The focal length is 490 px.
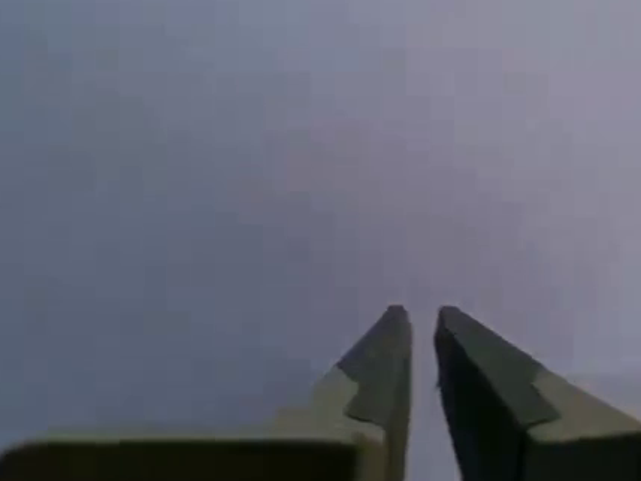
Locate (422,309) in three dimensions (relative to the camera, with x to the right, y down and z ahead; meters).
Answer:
(0.029, 0.019, 0.133)

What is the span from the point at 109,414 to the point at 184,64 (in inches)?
3.36

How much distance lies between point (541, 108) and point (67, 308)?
0.449 ft

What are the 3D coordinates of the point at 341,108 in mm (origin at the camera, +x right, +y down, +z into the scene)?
(6, -35, 129)

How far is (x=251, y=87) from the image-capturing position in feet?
0.410

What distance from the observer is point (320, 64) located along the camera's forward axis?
128 mm

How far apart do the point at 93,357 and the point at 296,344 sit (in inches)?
1.86

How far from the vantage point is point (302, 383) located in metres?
0.128

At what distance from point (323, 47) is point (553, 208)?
3.20 inches

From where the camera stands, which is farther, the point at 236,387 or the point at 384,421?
the point at 236,387

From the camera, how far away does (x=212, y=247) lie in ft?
0.406

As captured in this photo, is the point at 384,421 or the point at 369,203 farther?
the point at 369,203

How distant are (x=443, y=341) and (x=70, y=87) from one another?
101 millimetres

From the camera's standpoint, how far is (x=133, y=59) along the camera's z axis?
121 mm

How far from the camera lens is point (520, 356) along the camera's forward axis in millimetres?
75

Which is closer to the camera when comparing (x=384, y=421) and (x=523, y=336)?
(x=384, y=421)

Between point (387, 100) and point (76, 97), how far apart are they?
7.5cm

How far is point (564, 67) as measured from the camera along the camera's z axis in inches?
5.48

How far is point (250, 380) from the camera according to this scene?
0.411 ft

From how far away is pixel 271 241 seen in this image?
126mm

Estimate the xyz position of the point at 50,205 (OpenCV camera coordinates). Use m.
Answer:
(-0.061, -0.008, 0.118)
